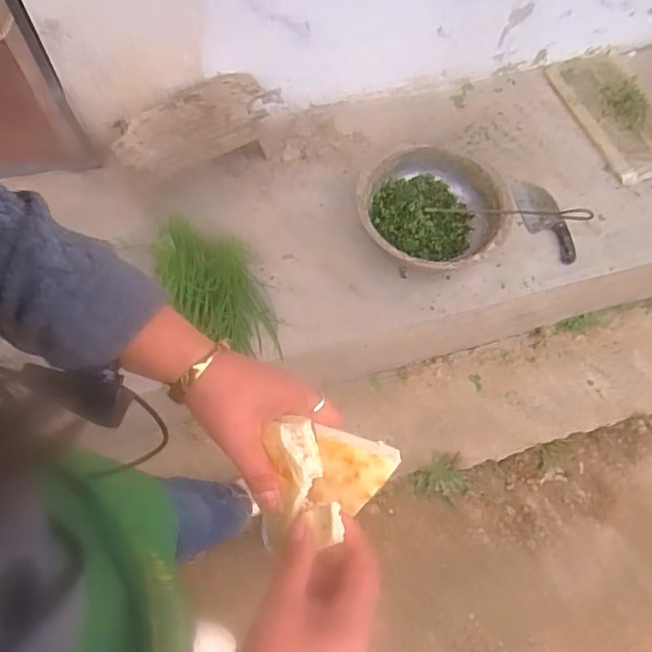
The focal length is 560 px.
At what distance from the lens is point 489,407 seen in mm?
1423

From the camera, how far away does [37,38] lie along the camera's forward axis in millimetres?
1045

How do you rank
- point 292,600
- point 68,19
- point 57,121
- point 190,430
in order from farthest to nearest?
1. point 190,430
2. point 57,121
3. point 68,19
4. point 292,600

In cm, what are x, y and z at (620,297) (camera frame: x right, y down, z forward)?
(77.6, -7.4, 146.5)

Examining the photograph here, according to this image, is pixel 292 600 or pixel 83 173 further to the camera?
pixel 83 173

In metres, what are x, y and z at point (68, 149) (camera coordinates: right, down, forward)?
(-0.571, -0.392, 1.235)

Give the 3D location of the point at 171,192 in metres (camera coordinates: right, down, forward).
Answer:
(-0.351, -0.303, 1.267)

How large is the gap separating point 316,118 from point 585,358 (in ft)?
3.102

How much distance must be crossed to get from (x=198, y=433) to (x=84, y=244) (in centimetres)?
103.6

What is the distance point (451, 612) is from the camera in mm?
1227

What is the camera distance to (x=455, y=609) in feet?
4.036

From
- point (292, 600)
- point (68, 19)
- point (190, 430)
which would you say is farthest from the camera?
point (190, 430)

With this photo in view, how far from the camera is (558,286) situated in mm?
1257

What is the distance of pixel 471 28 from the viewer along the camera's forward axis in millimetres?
1352

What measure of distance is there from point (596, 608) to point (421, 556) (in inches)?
15.74

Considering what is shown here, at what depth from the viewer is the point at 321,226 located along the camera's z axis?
131.2cm

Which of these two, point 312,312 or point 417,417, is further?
point 417,417

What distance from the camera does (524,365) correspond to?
1.466 meters

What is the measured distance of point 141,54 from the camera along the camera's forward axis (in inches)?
45.26

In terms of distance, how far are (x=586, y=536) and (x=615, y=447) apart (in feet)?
0.790

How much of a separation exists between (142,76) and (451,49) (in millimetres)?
751

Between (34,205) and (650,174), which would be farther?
(650,174)

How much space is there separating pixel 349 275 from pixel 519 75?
79.3 centimetres
